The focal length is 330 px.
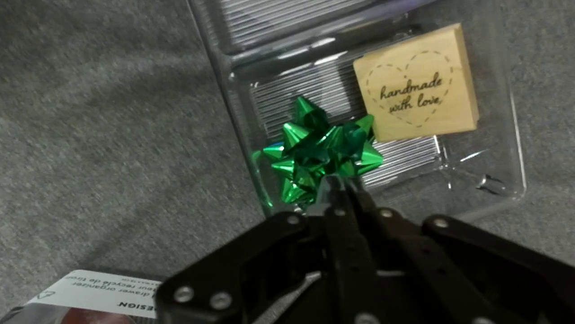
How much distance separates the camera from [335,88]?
8.07 inches

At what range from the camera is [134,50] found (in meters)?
0.191

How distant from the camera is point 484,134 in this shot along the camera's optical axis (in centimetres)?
22.1

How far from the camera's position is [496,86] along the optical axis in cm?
21.5

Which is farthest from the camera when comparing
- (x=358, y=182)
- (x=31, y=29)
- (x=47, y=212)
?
(x=47, y=212)

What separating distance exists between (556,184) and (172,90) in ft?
0.882

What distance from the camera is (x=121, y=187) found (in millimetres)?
207

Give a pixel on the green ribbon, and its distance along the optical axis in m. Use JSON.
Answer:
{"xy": [329, 148], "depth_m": 0.175}

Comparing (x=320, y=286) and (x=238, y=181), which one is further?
(x=238, y=181)

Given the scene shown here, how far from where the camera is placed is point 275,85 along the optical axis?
0.661 feet

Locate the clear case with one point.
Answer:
(515,146)

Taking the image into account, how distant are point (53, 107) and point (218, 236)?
124mm

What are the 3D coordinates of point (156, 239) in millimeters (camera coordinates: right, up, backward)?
(-86, -50, -216)

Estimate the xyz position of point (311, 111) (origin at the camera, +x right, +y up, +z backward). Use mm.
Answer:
(14, 30, -188)

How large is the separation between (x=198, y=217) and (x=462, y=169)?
0.592ft

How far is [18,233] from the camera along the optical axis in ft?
0.680

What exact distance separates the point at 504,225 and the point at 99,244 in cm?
27.7

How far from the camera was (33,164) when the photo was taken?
199mm

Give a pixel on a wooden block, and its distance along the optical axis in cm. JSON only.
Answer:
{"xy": [415, 86], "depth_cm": 17.0}

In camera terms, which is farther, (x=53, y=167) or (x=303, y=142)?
(x=53, y=167)
